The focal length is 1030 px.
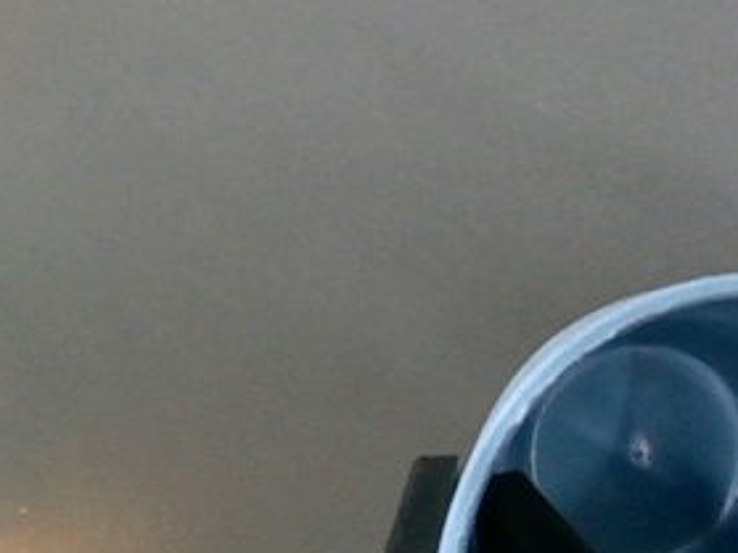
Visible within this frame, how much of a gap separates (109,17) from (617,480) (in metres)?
0.281

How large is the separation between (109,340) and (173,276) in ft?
0.154

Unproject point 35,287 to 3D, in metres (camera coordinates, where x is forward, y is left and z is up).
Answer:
(0.449, 0.133, -0.003)

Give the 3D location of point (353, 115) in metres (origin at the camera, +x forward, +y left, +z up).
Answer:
(0.309, 0.004, 0.048)

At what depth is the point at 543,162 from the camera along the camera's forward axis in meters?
0.257

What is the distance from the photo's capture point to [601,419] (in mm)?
218

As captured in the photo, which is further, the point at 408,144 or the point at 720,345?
the point at 408,144

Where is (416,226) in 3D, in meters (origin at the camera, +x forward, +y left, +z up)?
(0.290, -0.014, 0.014)

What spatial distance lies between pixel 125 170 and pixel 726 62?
0.247 m

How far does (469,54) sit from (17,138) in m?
0.254

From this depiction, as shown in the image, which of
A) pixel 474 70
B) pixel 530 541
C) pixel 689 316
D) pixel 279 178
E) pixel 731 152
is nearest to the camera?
pixel 530 541

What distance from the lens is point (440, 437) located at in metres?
0.285

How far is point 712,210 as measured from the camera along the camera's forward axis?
0.222 meters

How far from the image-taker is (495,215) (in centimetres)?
26.9

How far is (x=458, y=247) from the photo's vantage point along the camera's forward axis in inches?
10.97

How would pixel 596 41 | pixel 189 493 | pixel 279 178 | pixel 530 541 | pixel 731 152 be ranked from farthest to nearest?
pixel 189 493
pixel 279 178
pixel 596 41
pixel 731 152
pixel 530 541

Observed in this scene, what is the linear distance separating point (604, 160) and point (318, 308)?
11.2 cm

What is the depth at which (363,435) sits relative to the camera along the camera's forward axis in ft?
1.007

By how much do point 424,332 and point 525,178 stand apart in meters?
0.054

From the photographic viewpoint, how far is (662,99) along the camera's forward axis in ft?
0.757

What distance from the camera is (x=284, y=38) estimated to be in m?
0.332

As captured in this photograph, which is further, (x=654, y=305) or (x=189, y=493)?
(x=189, y=493)

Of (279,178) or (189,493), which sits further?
(189,493)
